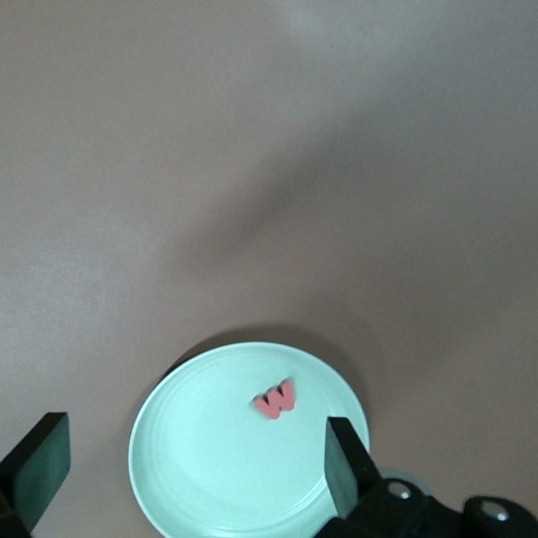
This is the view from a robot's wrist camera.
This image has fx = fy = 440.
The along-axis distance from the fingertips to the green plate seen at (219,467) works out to 207mm.
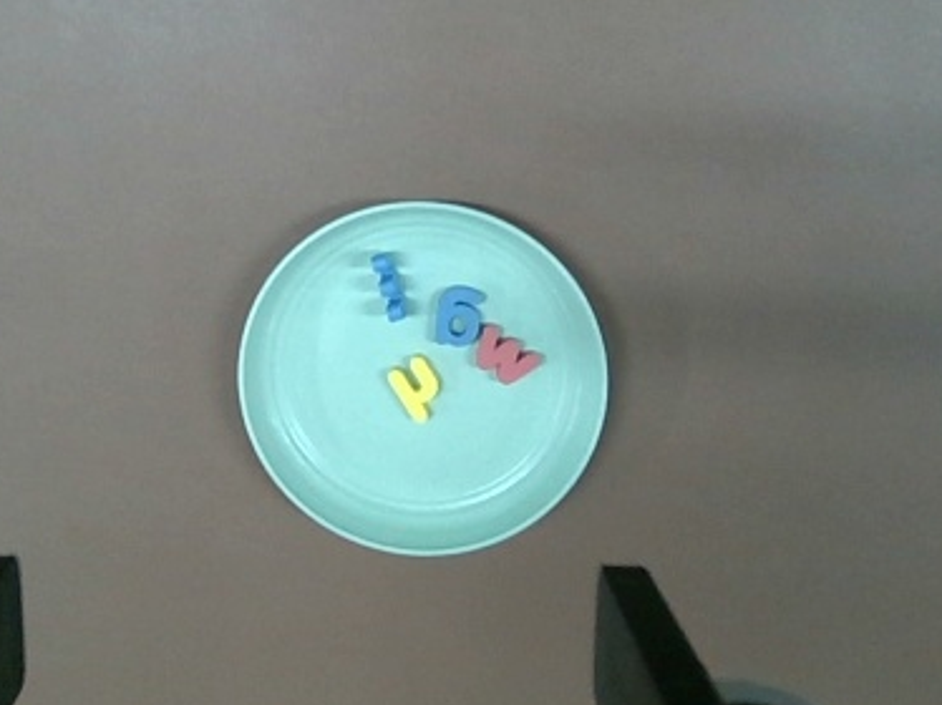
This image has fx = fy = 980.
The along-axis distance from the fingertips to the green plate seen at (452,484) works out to 385mm.
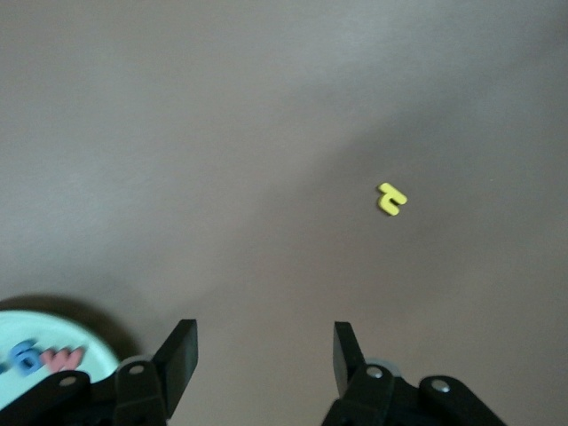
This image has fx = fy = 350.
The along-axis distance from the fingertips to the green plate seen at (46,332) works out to 172mm.
